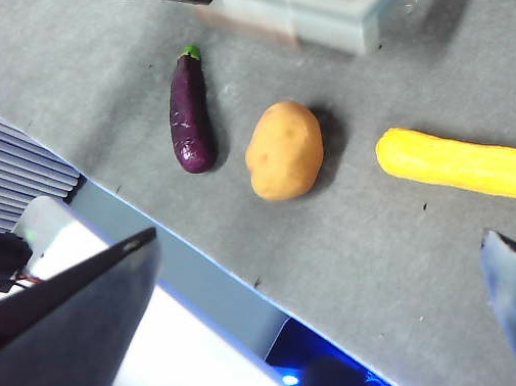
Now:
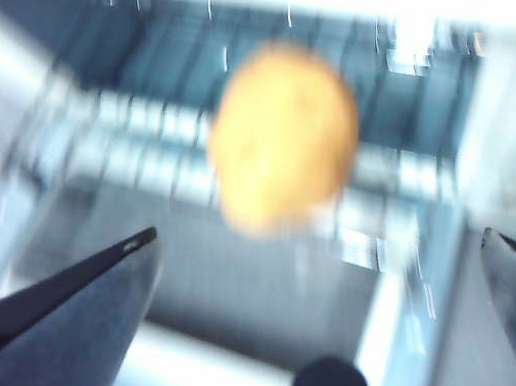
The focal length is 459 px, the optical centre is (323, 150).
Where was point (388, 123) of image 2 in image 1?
out of view
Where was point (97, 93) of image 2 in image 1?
out of view
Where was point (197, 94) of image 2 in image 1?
out of view
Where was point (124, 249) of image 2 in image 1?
on the gripper
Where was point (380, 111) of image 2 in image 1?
out of view
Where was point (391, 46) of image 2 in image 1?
out of view
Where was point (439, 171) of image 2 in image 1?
out of view
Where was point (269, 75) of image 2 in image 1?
out of view
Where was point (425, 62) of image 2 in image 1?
out of view
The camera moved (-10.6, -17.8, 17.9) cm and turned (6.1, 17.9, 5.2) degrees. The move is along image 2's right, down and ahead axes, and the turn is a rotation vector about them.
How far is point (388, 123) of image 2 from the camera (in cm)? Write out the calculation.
In image 1: out of view, so can't triangulate
Estimated depth ≈ 32.1 cm
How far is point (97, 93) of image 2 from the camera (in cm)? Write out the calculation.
In image 1: out of view, so can't triangulate
Estimated depth ≈ 32.2 cm
